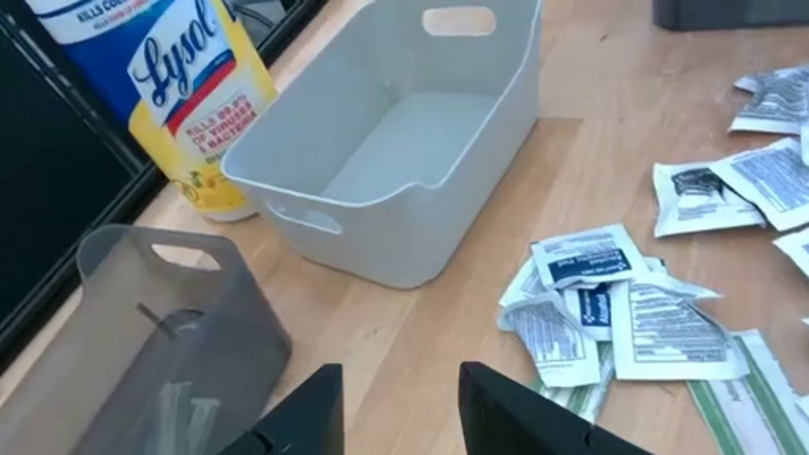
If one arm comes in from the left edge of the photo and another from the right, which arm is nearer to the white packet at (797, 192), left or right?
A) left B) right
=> B
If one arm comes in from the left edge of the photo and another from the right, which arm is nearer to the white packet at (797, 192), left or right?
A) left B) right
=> B
